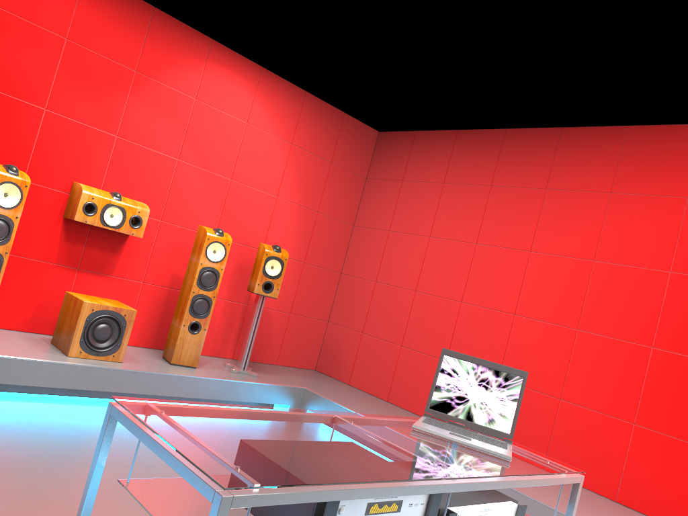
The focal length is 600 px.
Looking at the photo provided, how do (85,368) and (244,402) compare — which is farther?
(244,402)

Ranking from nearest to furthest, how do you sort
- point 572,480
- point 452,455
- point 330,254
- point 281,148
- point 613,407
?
point 452,455
point 572,480
point 613,407
point 281,148
point 330,254

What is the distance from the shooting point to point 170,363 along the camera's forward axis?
4337 millimetres

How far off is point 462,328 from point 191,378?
2159 mm

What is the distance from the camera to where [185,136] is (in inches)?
184

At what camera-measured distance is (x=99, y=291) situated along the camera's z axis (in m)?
4.41

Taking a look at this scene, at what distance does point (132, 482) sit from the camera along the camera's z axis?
5.01 ft

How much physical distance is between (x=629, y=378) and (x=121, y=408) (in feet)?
11.2

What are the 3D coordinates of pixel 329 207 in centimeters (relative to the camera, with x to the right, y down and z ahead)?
(-14, -49, 578)

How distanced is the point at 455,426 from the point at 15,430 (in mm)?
2195

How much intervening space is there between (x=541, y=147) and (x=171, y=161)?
2.91 m

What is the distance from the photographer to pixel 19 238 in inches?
157

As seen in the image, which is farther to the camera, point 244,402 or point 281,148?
point 281,148

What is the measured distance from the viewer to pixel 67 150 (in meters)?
4.12

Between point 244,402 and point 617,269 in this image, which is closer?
point 617,269

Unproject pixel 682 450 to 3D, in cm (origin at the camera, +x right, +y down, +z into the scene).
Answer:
(202, 115, 355)

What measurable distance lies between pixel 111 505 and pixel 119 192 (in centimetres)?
257

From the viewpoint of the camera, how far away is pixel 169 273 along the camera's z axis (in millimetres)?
4760

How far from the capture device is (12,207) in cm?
346

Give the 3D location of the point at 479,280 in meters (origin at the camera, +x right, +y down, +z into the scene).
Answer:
(1.10, 0.18, 4.83)

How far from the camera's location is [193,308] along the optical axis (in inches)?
172

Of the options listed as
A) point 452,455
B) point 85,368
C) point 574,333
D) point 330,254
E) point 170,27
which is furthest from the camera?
point 330,254

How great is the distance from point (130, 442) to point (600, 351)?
302cm
